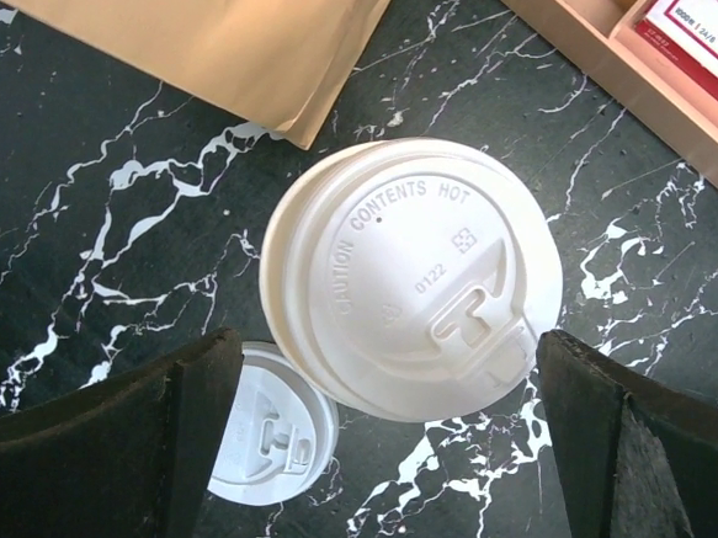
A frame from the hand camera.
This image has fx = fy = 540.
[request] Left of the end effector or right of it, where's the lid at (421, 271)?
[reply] right
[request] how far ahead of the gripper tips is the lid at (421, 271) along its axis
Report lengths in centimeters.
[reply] 2.2 centimeters
